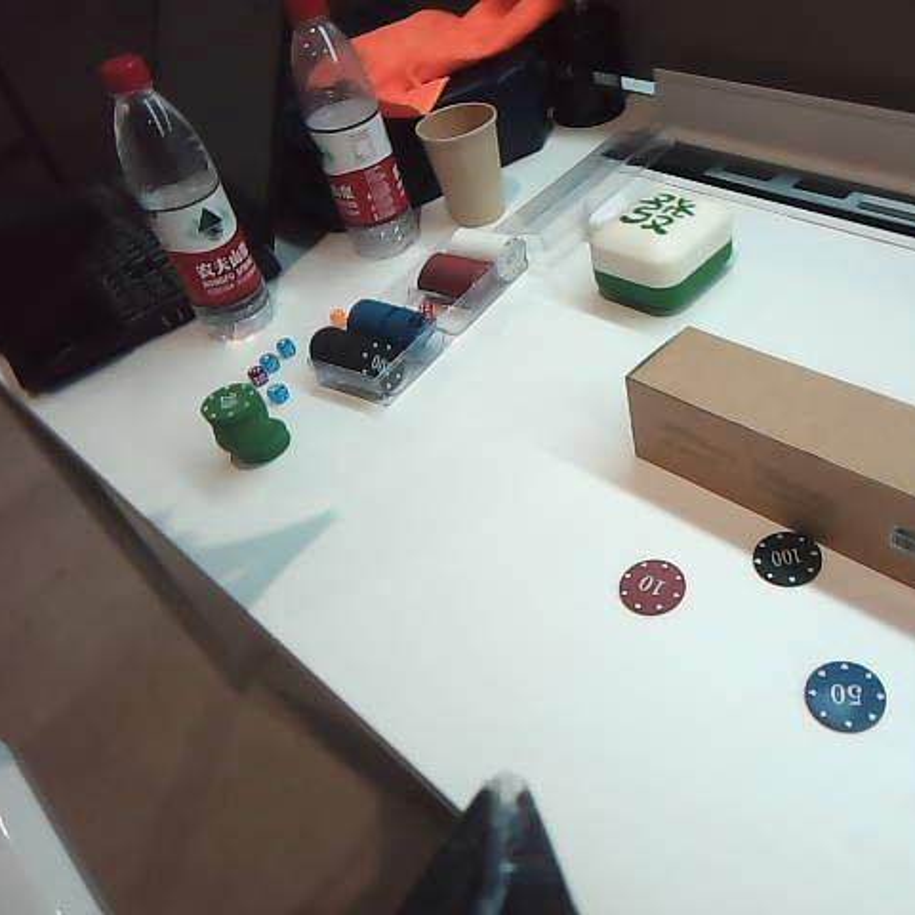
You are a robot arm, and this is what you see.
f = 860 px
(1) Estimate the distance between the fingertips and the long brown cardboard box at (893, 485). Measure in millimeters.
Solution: 384 millimeters
